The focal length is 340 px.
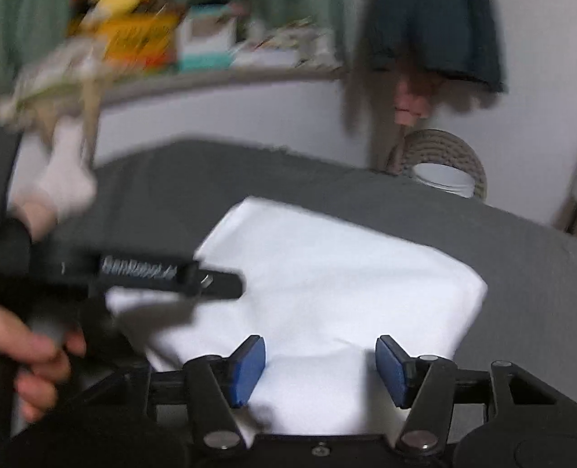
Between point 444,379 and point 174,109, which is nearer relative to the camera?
point 444,379

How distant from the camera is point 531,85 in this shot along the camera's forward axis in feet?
3.33

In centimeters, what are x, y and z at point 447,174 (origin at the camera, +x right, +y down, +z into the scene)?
(59.6, -23.7, 117.0)

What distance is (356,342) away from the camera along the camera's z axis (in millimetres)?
138

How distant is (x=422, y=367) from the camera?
0.287ft

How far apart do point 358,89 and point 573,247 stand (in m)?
1.18

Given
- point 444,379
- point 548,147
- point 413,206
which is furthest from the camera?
point 548,147

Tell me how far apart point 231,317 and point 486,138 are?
1480 mm

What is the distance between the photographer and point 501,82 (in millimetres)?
1034

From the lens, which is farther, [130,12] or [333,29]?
[333,29]

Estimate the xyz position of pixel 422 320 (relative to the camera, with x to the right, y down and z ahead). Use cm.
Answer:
(6.0, 3.8, 13.9)

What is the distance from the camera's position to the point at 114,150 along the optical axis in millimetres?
636

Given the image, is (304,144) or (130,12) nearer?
(130,12)

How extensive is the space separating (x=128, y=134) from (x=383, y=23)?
785mm

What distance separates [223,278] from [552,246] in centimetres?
38.0

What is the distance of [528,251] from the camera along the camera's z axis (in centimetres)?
29.9

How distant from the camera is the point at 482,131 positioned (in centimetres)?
124.8

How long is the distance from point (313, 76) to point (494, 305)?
1029mm

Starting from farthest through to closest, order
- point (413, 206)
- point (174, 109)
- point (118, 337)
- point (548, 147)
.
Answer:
point (548, 147), point (174, 109), point (413, 206), point (118, 337)

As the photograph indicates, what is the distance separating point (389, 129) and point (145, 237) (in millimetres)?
1398

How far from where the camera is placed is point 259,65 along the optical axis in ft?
2.85

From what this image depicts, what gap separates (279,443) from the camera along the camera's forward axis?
57 mm

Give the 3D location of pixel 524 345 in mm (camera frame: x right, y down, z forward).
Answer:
(167, 77, 187)
